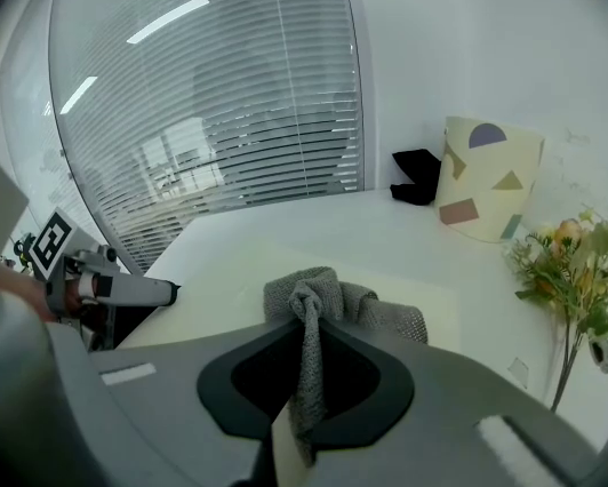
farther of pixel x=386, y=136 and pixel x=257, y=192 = pixel x=257, y=192
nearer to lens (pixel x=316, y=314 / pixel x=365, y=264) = pixel x=316, y=314
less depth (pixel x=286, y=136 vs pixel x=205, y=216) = pixel x=286, y=136
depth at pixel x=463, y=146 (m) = 0.18
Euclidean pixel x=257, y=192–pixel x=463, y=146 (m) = 0.48
